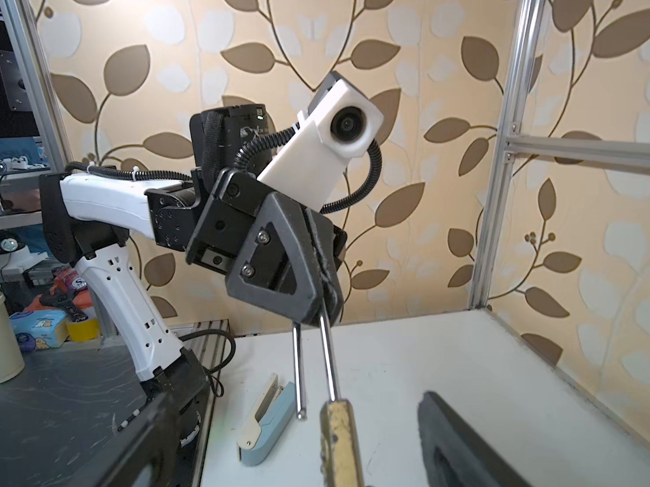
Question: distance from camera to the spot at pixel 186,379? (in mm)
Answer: Roughly 459 millimetres from the viewpoint.

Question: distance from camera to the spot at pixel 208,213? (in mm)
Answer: Roughly 177 millimetres from the viewpoint.

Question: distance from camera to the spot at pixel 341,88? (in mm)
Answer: Roughly 169 millimetres from the viewpoint.

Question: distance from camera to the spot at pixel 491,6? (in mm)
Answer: Roughly 679 millimetres from the viewpoint.

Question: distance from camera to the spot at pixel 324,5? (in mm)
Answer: Roughly 608 millimetres from the viewpoint.

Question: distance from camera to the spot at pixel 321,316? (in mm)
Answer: Roughly 129 millimetres from the viewpoint.

